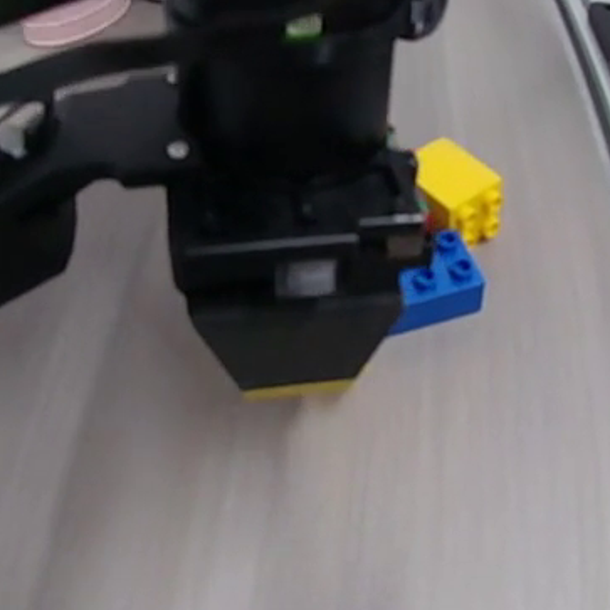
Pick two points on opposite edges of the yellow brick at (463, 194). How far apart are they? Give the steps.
Real span ≈ 4.9 cm
Opposite edges: (444, 140), (481, 241)
Apparent span = √((481 − 444)² + (241 − 140)²) = 108 px
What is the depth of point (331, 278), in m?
0.169
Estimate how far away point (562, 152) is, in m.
0.341
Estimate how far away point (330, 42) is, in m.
0.144
